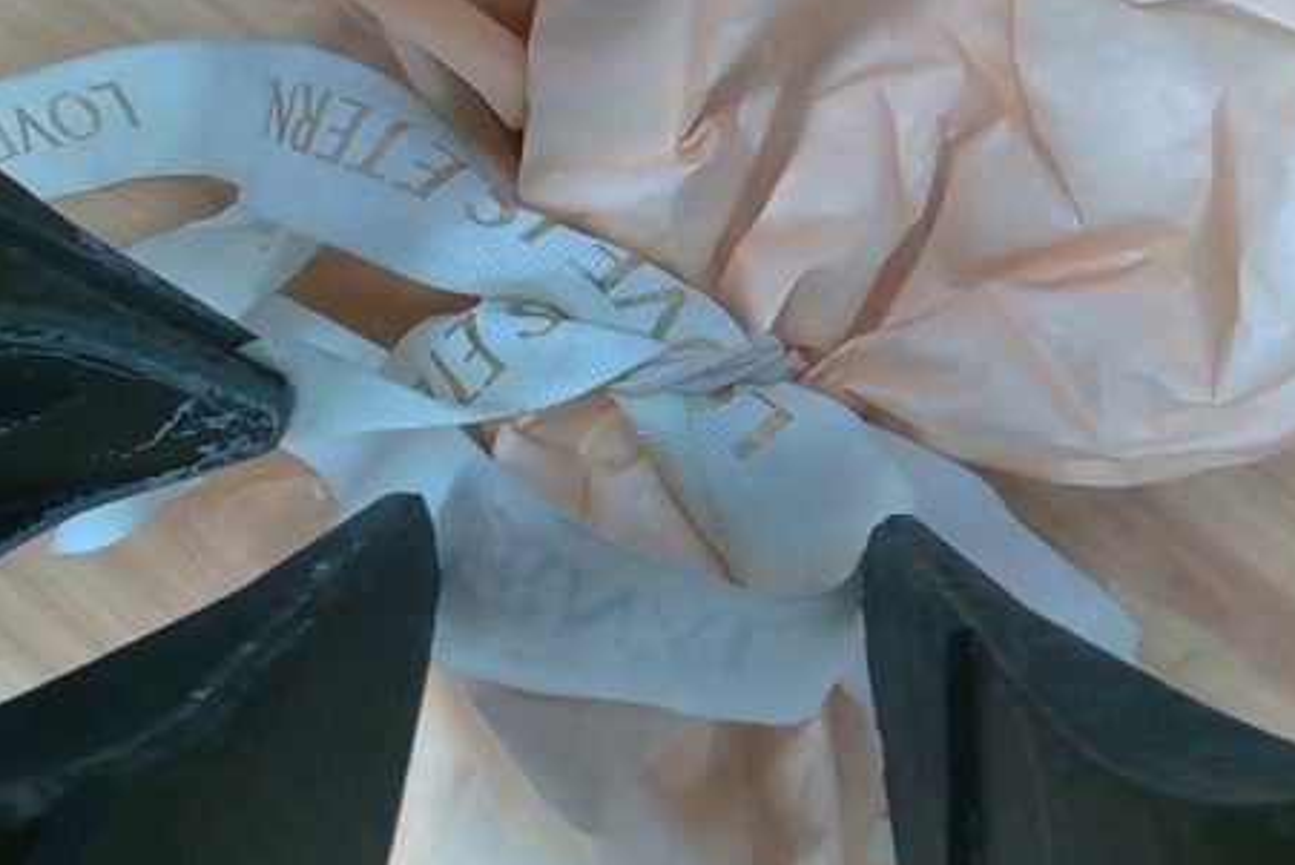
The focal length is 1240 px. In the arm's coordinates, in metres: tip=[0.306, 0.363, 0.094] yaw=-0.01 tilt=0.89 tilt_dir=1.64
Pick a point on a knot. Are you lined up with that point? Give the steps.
Knot: at (693, 369)
Where the gripper would land, going straight down: (650, 522)
Offset right in the picture ≈ 0.006 m
Offset up in the picture ≈ 0.019 m
Picture right, in the arm's axes = (cos(yaw), sin(yaw)) = (cos(-0.01), sin(-0.01)) = (1.000, -0.010)
Picture up, in the arm's axes = (-sin(yaw), cos(yaw)) = (0.010, 1.000)
Move = offset right × picture right + offset up × picture up = 0.006 × (1.000, -0.010) + 0.019 × (0.010, 1.000) = (0.006, 0.019) m
Goal = tip + move = (0.306, 0.363) + (0.006, 0.019) = (0.312, 0.382) m
Length of the move = √(0.006² + 0.019²) = 0.01992 m
Lined up (within 0.02 m)? 0.01992 < 0.02, so yes
